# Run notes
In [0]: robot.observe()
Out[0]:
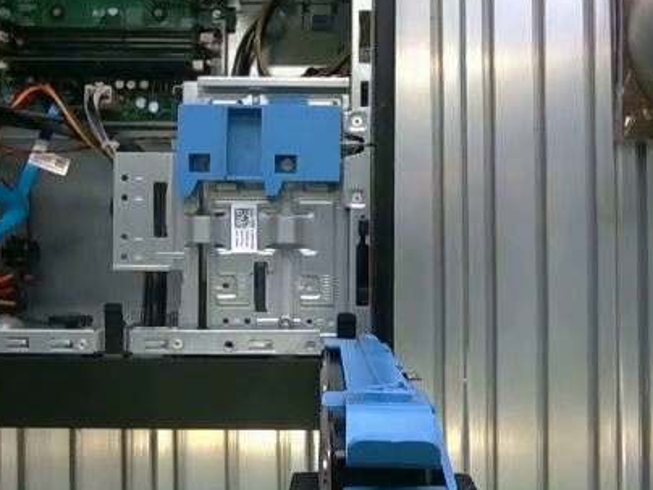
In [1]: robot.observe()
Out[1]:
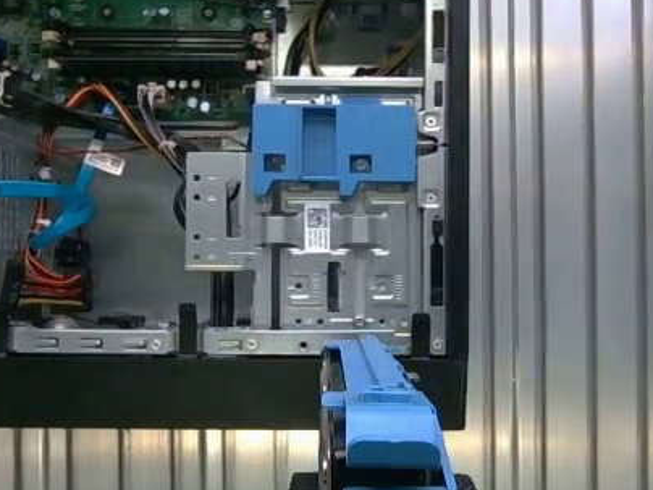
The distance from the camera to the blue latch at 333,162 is 32 cm.
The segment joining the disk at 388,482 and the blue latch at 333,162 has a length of 22 cm.
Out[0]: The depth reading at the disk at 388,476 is 12 cm.
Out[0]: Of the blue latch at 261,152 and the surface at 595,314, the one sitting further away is the surface at 595,314.
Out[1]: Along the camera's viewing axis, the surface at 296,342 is 32 cm out.
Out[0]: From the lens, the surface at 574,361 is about 49 cm away.
